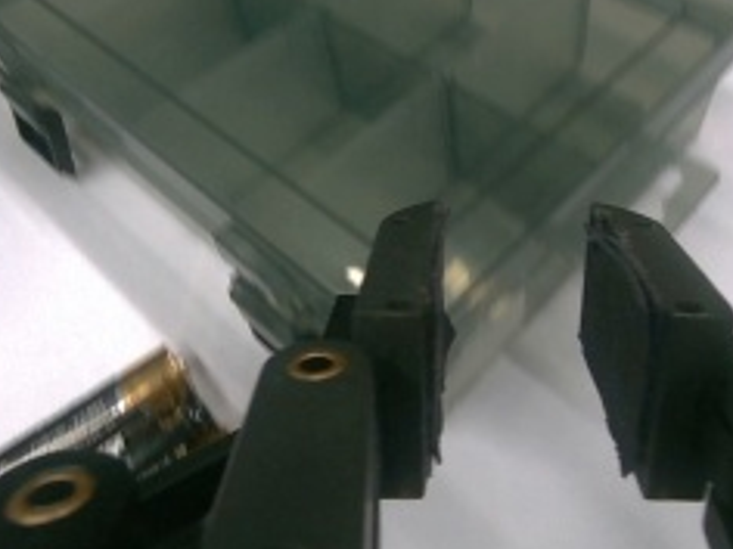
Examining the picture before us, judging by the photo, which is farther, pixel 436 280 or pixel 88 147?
pixel 88 147

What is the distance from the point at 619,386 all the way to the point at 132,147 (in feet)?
0.426

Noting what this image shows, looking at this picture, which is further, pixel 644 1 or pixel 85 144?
pixel 85 144

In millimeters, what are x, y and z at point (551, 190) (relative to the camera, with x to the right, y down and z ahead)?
(40, -18, 140)

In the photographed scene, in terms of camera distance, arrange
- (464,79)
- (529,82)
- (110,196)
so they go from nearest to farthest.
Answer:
(464,79), (529,82), (110,196)

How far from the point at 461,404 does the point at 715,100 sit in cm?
13.2

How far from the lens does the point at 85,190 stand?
22.5cm

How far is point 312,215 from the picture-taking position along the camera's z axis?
15.6 cm

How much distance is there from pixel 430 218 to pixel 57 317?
0.446ft

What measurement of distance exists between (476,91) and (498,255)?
0.214 ft

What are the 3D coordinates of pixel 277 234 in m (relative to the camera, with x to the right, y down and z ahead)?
(-0.018, -0.009, 0.151)

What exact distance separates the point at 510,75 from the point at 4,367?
158mm

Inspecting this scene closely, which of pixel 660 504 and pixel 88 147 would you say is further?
pixel 88 147

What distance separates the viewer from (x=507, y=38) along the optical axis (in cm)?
17.8

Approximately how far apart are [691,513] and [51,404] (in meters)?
0.157

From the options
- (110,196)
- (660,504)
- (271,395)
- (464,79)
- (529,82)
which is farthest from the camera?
(110,196)

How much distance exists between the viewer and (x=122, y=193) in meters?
0.221

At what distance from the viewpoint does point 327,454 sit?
0.062m

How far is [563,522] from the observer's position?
0.145m

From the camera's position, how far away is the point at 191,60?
230mm

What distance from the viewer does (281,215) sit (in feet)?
0.498

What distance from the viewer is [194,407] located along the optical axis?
0.164 m

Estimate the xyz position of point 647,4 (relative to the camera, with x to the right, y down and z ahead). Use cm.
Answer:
(7.9, -7.7, 17.9)
